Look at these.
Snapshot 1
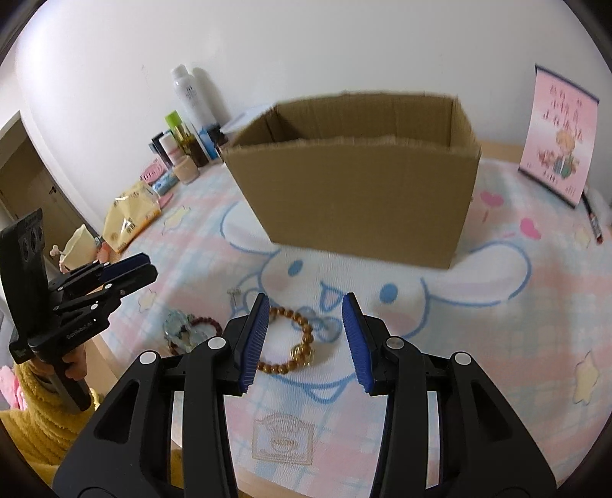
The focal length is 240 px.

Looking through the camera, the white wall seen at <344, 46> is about 27.2cm away.
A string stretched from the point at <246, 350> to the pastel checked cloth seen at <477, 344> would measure 16.4cm.
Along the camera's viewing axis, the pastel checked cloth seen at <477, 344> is 12.8cm out.
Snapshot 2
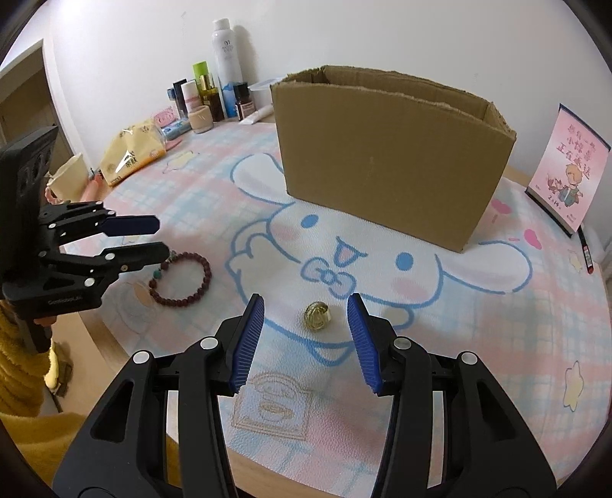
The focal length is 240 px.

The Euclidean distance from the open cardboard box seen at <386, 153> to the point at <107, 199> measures 41.8cm.
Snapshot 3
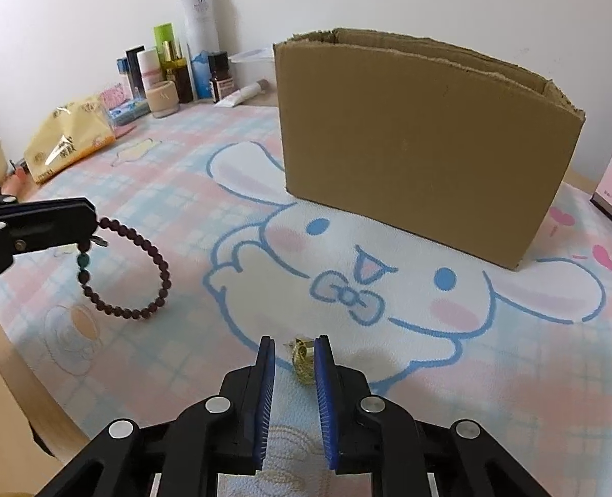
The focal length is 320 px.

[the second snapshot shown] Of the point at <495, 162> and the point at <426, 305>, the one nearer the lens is the point at <495, 162>.
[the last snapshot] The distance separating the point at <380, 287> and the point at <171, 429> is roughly 13.8cm.
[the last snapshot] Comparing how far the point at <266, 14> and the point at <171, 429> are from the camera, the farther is the point at <266, 14>.
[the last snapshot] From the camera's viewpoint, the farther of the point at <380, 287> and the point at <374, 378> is the point at <380, 287>.
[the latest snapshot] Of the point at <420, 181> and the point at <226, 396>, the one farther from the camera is the point at <420, 181>.
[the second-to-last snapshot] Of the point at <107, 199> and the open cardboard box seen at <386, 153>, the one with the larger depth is the point at <107, 199>.
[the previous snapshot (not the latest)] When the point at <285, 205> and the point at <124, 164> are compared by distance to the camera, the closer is the point at <285, 205>.
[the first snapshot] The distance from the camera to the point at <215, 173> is 42.7cm.
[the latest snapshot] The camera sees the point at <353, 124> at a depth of 17.3cm.
